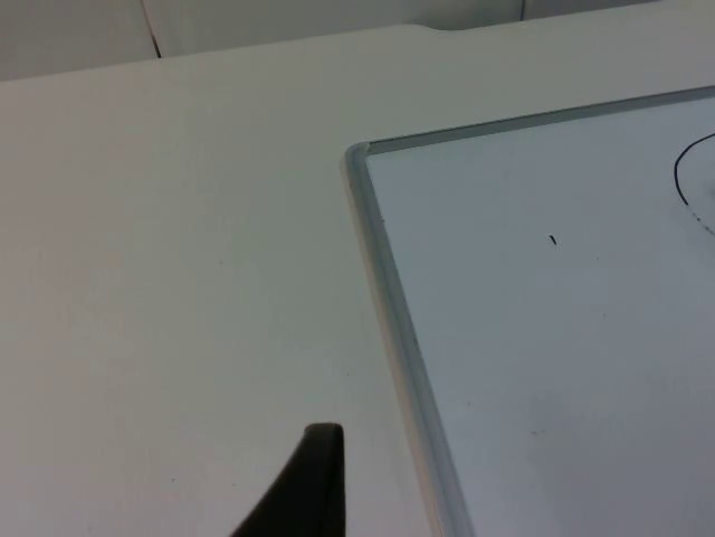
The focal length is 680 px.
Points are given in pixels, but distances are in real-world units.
Input: What's the straight distance from the spot at (601,55) over to the spot at (369,489)?
Output: Somewhere around 0.508 m.
Input: The spot at (44,361) or the spot at (310,159), farther from camera?
Output: The spot at (310,159) is further away.
Input: Given the spot at (299,175) and the spot at (601,55), return the one farther from the camera.
Output: I think the spot at (601,55).
Input: The spot at (599,301) and the spot at (369,489): which of them is farther from the lens?
Output: The spot at (599,301) lies farther out.
Input: Find the depth of the spot at (32,94).
Output: Maybe 0.688 m.
